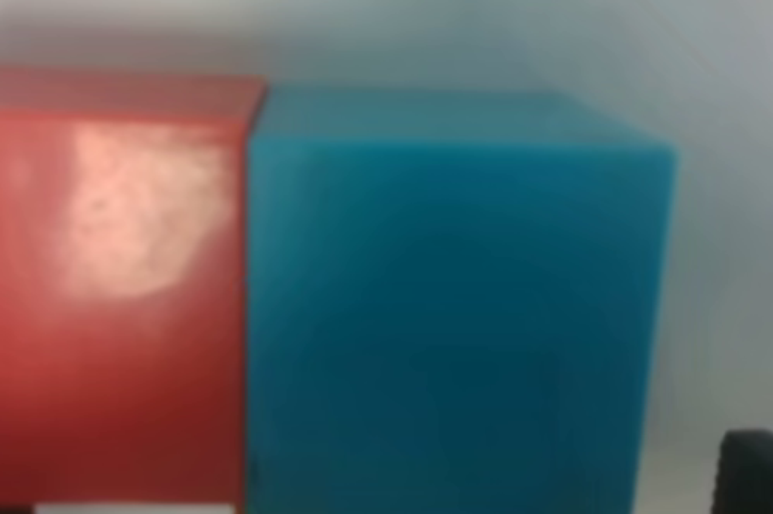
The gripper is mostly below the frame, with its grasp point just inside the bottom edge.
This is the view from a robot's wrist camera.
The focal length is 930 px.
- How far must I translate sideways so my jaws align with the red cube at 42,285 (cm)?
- For the red cube at 42,285: 3.3 centimetres left.
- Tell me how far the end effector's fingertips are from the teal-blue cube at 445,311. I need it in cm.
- That's about 3.6 centimetres.
